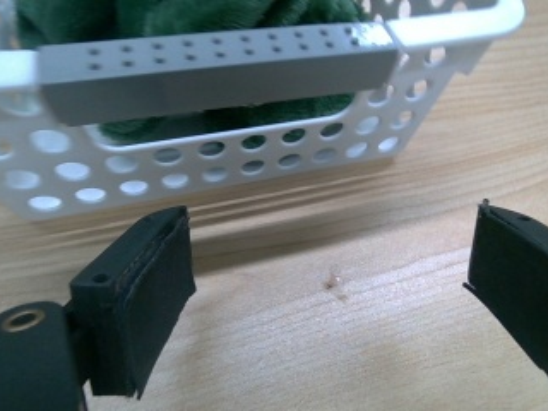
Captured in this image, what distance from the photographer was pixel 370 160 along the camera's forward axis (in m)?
0.156

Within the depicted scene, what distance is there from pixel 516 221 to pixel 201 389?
10.0 centimetres

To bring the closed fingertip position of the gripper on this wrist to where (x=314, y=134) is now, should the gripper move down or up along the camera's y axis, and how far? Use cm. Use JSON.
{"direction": "up", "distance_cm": 3.2}

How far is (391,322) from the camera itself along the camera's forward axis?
0.128m

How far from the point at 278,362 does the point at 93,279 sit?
73 mm

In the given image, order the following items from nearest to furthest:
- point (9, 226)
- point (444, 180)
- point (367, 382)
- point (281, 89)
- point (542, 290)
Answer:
point (542, 290) → point (281, 89) → point (367, 382) → point (9, 226) → point (444, 180)

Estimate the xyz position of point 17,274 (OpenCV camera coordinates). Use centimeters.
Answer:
(-8.7, 2.4, 13.1)

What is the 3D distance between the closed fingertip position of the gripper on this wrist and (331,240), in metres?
0.032

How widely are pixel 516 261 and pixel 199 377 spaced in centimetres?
9.5

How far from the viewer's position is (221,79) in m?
0.084

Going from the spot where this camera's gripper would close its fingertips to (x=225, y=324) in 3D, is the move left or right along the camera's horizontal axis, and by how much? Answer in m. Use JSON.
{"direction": "left", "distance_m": 0.032}

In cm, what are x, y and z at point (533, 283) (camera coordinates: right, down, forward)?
(5.3, 1.6, 7.3)

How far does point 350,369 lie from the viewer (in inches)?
4.71

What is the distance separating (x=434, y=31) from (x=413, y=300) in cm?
8.9

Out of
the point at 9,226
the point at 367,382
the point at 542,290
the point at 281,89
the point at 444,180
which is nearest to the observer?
the point at 542,290

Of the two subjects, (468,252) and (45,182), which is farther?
(468,252)

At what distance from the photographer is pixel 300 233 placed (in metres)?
0.144

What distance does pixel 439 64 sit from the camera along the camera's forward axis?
0.108 meters

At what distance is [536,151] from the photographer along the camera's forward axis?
0.569 feet

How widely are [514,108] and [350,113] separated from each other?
0.123 meters

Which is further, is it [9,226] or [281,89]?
[9,226]

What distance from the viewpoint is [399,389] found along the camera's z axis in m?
0.117

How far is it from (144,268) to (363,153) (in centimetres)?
10.3

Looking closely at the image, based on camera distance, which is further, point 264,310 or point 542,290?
point 264,310

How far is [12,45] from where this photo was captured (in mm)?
161

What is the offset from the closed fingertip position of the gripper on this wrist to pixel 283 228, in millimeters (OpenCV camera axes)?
(-12, 1, 32)

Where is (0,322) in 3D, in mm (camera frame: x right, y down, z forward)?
(-44, 19, 62)
